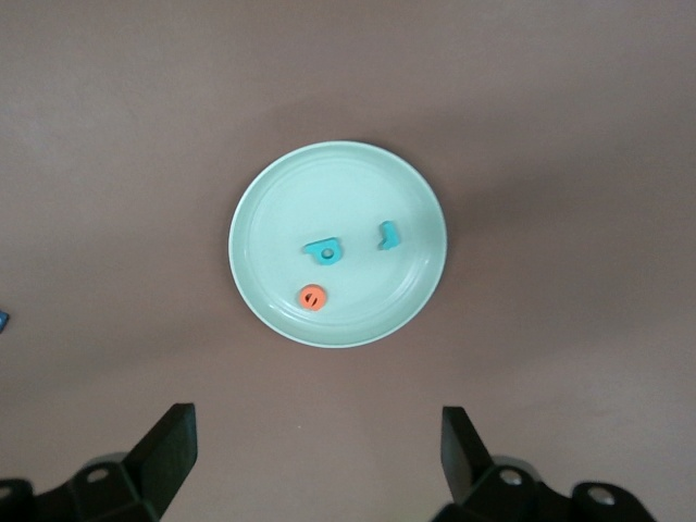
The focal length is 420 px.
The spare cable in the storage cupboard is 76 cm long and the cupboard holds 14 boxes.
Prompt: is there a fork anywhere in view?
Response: No, there's no fork in view.

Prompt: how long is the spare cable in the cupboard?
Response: The spare cable is 76 cm long.

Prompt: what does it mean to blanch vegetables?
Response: Boil briefly, then chill in ice water.

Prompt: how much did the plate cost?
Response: I can't tell the price of the plate from a photo.

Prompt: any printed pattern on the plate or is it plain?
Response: It's plain, with no printed pattern on it.

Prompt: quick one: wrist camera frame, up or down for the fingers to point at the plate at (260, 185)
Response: It's up.

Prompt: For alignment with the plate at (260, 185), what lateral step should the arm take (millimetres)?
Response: Maybe 65 mm left.

